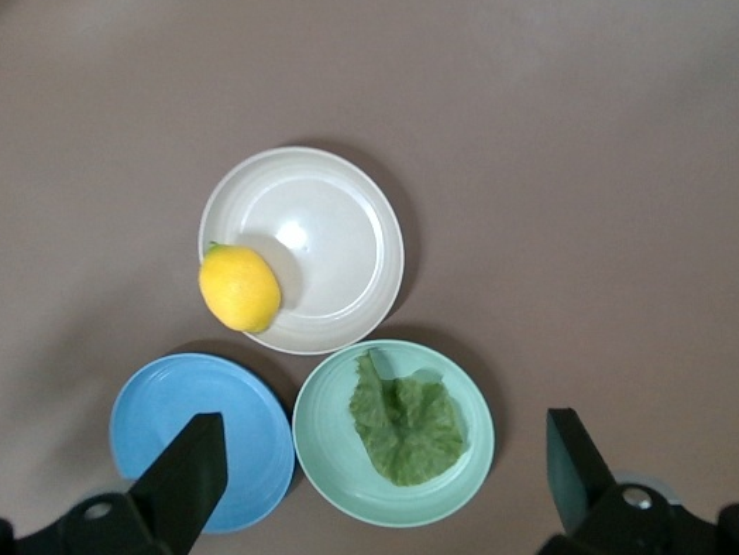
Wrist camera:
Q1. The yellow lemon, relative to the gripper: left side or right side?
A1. Left

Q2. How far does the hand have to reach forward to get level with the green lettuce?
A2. 35.2 centimetres

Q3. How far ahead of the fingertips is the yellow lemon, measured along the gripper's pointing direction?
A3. 32.2 centimetres

